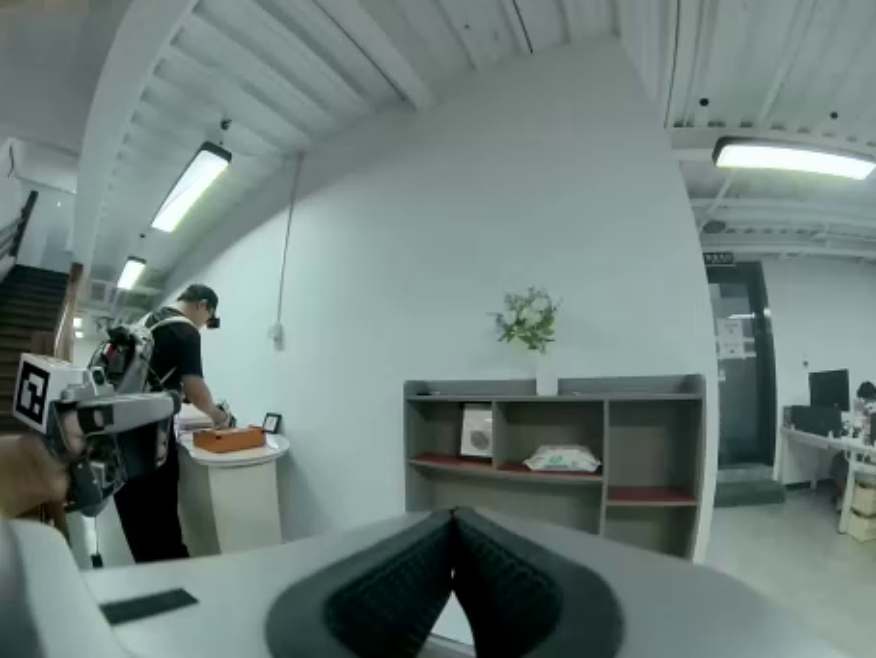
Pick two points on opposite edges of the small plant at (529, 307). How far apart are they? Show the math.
Real size ~ 15.7 cm
Edge pixels: (519, 340), (535, 289)
Apparent size = sqrt((535 - 519)**2 + (340 - 289)**2) = 53 px
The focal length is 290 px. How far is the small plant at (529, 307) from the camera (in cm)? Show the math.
Depth = focal length * real size / apparent size = 290 * 15.7 / 53 = 85.9 cm
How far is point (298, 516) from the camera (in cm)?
139.5
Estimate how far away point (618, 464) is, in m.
0.786
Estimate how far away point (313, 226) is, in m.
1.503
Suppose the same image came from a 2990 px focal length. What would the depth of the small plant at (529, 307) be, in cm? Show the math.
Depth = focal length * real size / apparent size = 2990 * 15.7 / 53 = 885.7 cm
